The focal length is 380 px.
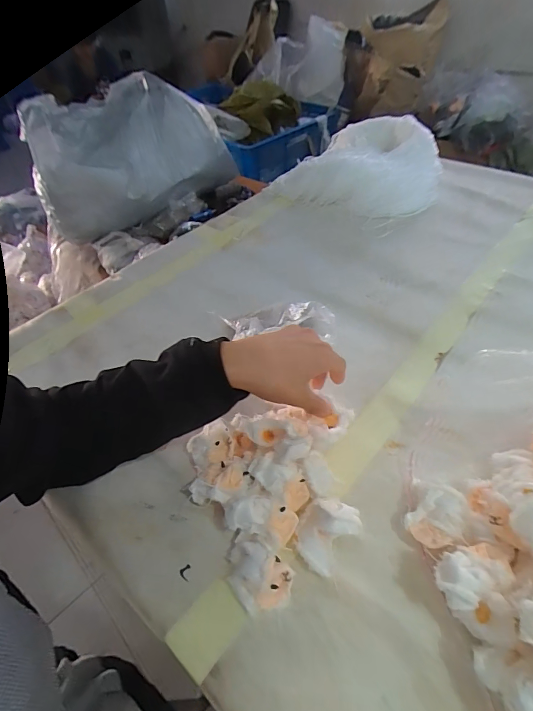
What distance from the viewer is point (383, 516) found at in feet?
1.271

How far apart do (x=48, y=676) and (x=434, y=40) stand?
2946mm

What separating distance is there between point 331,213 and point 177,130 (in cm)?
40.3

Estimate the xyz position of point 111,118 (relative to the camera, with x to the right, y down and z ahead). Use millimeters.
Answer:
(-347, -532, 845)

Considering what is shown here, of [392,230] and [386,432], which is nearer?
[386,432]

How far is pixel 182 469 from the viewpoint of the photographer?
1.388ft

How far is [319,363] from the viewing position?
1.179ft

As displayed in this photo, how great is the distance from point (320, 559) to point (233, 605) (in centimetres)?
8.8

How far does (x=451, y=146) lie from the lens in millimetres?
2044

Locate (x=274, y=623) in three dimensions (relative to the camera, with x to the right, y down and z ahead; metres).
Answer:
(0.007, 0.234, 0.328)

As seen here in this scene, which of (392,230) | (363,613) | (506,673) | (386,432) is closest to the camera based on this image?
(506,673)

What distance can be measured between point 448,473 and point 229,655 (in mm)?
273

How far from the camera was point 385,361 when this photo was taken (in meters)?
0.536

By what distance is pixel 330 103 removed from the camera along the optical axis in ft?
5.974

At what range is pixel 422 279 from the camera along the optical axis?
63.5cm

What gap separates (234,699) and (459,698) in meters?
0.174

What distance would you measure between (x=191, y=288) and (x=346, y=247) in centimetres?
30.2

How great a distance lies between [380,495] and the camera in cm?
40.2

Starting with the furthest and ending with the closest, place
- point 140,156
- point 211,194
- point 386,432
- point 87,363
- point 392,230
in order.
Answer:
point 211,194 > point 140,156 > point 392,230 > point 87,363 > point 386,432

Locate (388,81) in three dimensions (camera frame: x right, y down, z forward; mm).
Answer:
(549, -1231, 1688)

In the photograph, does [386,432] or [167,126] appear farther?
[167,126]

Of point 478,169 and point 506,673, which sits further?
point 478,169

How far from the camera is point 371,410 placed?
1.569ft
